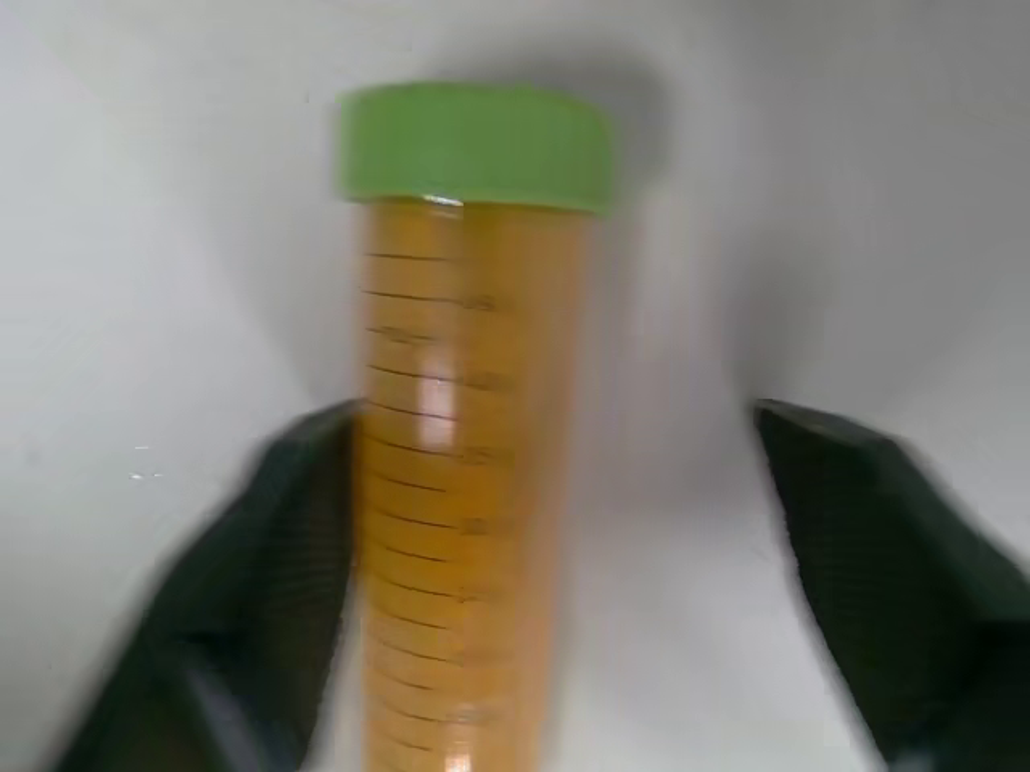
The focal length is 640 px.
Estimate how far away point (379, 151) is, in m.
0.070
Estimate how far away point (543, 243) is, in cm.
7.4
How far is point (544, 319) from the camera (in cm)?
7.6
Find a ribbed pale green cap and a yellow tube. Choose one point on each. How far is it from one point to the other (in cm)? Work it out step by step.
Ribbed pale green cap: pixel (467, 143), depth ≈ 6.7 cm
Yellow tube: pixel (473, 282), depth ≈ 7.1 cm
Gap across the image ≈ 1.4 cm
Depth gap = 7.1 − 6.7 = 0.4 cm
Distance = √(gap across the image² + depth gap²) = √(1.4² + 0.4²) = 1.5 cm
